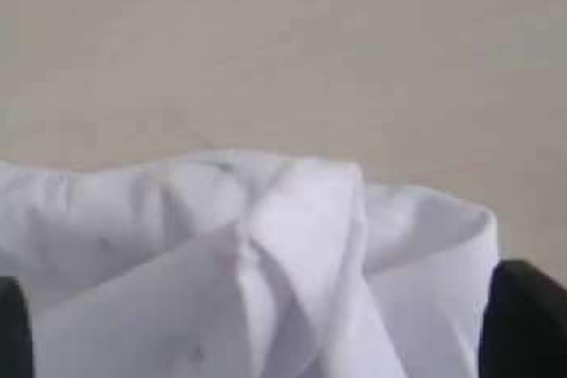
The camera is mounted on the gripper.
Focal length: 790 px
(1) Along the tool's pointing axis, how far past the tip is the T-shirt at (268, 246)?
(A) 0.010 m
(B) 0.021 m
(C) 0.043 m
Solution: C
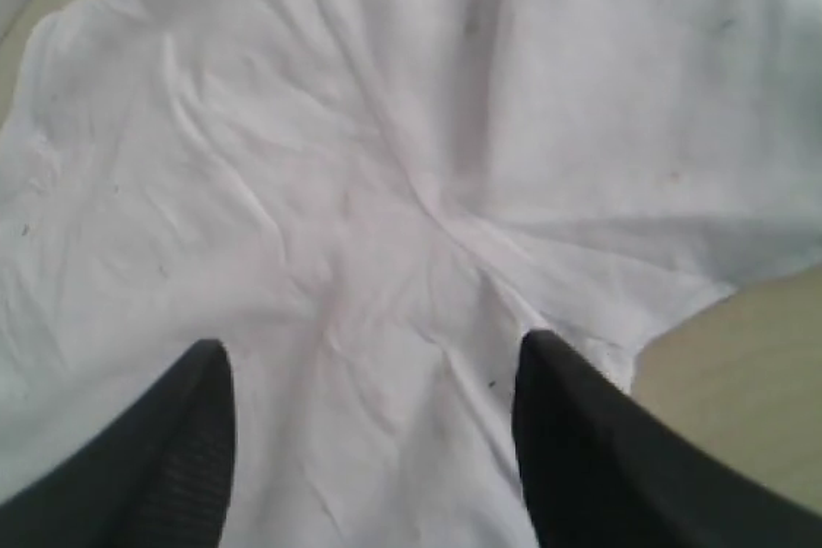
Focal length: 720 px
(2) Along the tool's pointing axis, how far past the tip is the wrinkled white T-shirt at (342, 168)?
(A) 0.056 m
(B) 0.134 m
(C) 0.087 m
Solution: B
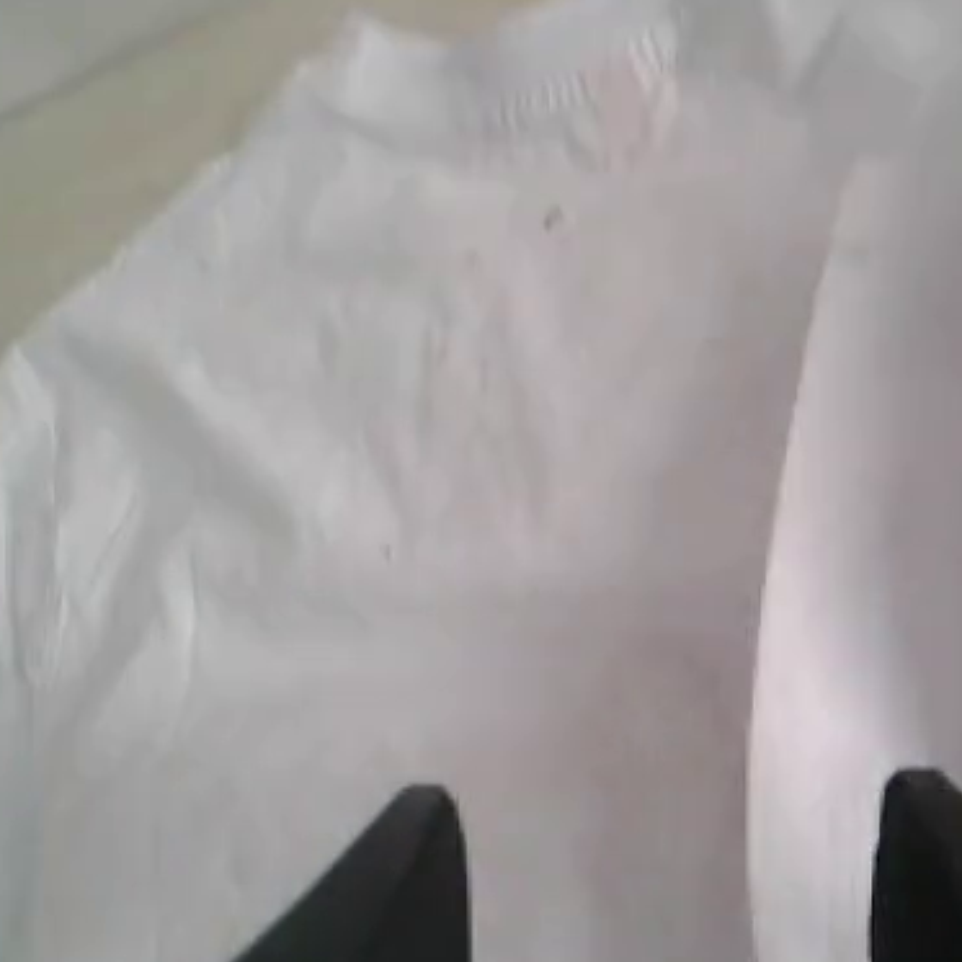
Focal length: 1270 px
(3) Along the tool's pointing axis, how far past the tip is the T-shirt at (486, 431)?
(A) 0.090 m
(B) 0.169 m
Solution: B
